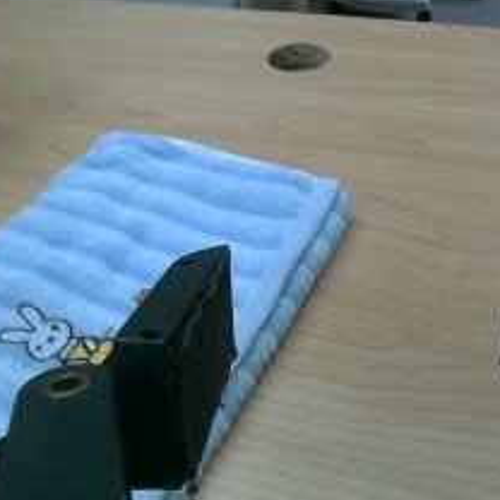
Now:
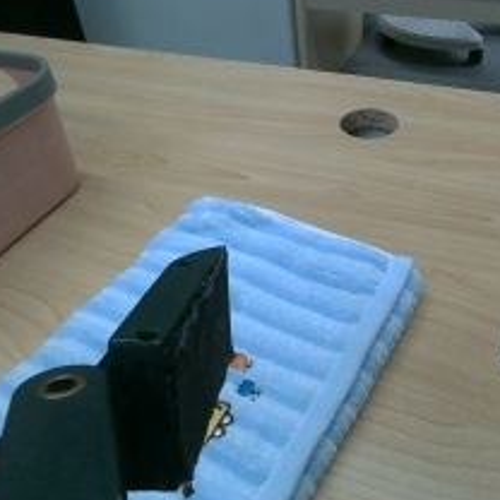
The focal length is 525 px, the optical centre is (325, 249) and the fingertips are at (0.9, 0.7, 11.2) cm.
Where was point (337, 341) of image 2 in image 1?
[256, 268]
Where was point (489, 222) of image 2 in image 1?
[424, 145]
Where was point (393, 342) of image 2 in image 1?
[318, 267]
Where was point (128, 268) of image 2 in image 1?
[23, 208]
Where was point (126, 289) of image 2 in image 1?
[17, 230]
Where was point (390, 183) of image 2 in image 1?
[320, 113]
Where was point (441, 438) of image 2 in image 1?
[372, 363]
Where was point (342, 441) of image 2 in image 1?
[261, 373]
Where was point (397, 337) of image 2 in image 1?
[323, 262]
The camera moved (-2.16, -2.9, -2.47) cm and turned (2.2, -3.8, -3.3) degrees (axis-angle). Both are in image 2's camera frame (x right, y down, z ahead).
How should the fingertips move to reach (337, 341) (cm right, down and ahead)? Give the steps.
Same point in image 1: (256, 268)
Lens distortion: small
With the camera's turn undone = (256, 268) rotated by (-2.2, 3.8, 3.3) degrees = (289, 285)
Disparity in y = 285 - 341 = -56 px
Pixels from centre = 285 - 249 = 36 px
Depth = (focal length · move down - pixels from centre · move ahead) / disparity = (525 · (-2.9) - 36 · (-2.47)) / (-56) = (-1522.5 - (-88.92)) / (-56) = -1433.58 / (-56) = 25.6 cm
Right of the camera = (x - centre x) · depth / focal length = (337 - 325) · 25.6 / 525 = 0.6 cm
Down from the camera = (y - centre y) · depth / focal length = (341 - 249) · 25.6 / 525 = 4.5 cm
Offset = (right, down, depth) - fingertips = (0.6, 4.5, 25.6) - (0.9, 0.7, 11.2) = (-0.3, 3.8, 14.4) cm
Between the fingers? no
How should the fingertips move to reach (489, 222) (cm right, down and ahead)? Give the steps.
Same point in image 1: (424, 145)
Lens distortion: small
With the camera's turn undone = (424, 145) rotated by (-2.2, 3.8, 3.3) degrees = (465, 171)
Disparity in y = 171 - 222 = -51 px
Pixels from centre = 171 - 249 = -78 px
Depth = (focal length · move down - pixels from centre · move ahead) / disparity = (525 · (-2.9) - (-78) · (-2.47)) / (-51) = (-1522.5 - 192.66) / (-51) = -1715.16 / (-51) = 33.6 cm
Right of the camera = (x - centre x) · depth / focal length = (489 - 325) · 33.6 / 525 = 10.5 cm
Down from the camera = (y - centre y) · depth / focal length = (222 - 249) · 33.6 / 525 = -1.7 cm
Offset = (right, down, depth) - fingertips = (10.5, -1.7, 33.6) - (0.9, 0.7, 11.2) = (9.6, -2.4, 22.4) cm
Between the fingers? no
